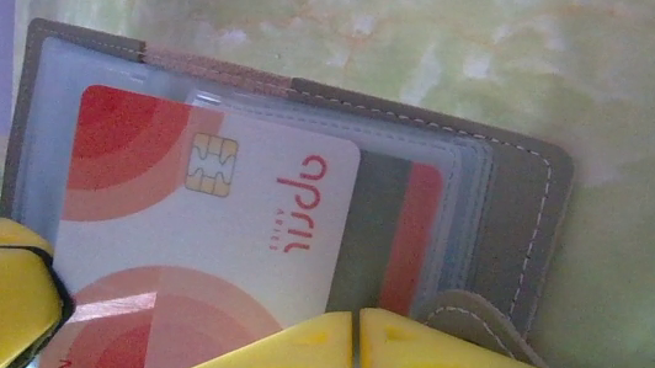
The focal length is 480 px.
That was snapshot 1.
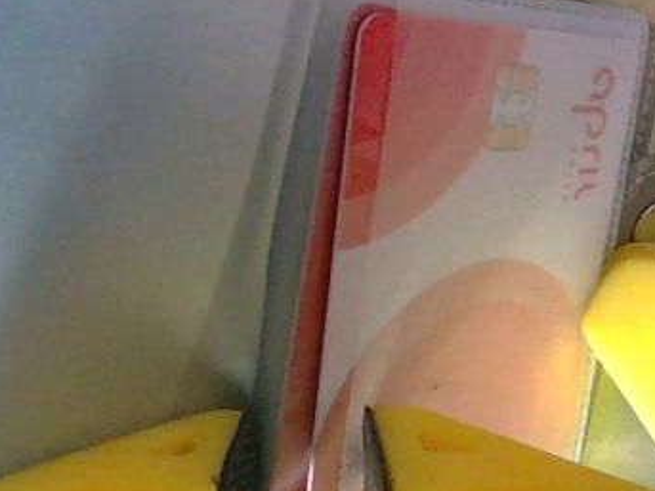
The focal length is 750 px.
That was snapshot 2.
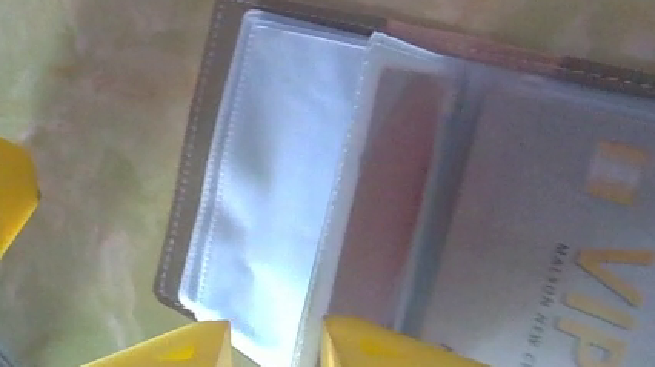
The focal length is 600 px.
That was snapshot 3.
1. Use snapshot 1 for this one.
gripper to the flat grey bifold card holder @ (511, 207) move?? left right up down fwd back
28mm to the right / 25mm up / 6mm forward
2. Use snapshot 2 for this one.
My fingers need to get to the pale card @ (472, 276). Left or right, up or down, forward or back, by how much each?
22mm to the right / 9mm up / 13mm forward
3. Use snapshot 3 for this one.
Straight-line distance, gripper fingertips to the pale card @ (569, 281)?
about 64mm
